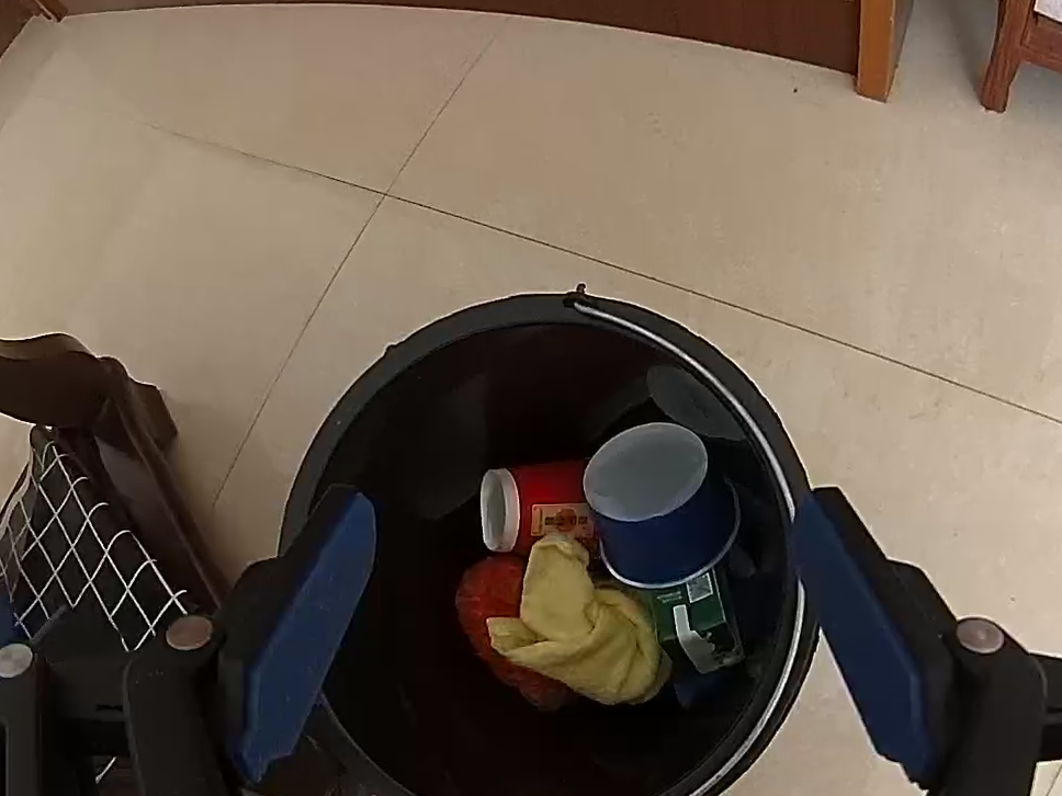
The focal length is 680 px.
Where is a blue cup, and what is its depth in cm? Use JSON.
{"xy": [668, 518], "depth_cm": 32.3}
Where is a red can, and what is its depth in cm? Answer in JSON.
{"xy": [528, 502], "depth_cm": 38.4}
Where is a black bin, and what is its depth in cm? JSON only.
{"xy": [528, 379], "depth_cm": 35.0}
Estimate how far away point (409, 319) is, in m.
0.62
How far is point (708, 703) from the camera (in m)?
0.34
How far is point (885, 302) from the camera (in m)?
0.50
